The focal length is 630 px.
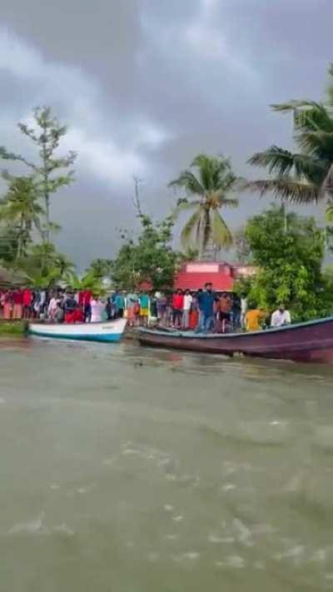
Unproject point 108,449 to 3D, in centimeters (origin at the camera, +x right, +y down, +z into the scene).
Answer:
(-54, 143, 587)

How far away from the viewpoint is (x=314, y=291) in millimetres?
17406

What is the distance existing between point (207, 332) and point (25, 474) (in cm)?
1419

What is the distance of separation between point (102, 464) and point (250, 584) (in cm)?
233

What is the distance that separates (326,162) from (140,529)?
15.7 m

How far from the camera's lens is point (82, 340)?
759 inches

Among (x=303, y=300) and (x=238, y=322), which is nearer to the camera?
(x=303, y=300)

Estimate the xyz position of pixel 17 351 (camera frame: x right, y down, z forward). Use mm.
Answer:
(-3854, 1439, 16250)

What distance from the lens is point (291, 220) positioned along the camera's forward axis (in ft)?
58.3

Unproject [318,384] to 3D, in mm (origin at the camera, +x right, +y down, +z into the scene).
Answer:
(2709, 1573, 11234)

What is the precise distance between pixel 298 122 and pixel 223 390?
10.4 metres

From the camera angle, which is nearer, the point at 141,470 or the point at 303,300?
the point at 141,470

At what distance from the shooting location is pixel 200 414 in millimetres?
7781

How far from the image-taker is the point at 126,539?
378 cm

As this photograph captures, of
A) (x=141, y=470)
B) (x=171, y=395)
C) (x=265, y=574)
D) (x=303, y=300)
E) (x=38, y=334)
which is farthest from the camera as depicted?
(x=38, y=334)

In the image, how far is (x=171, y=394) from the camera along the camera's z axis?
31.2ft

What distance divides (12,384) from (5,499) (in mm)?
5937

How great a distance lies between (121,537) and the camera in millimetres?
3801

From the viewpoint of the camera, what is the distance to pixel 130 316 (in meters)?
22.4

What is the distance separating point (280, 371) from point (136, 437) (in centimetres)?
725

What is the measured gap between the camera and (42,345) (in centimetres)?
1797

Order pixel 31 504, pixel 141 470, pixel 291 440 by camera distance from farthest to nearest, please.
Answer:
1. pixel 291 440
2. pixel 141 470
3. pixel 31 504

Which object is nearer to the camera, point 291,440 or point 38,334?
point 291,440
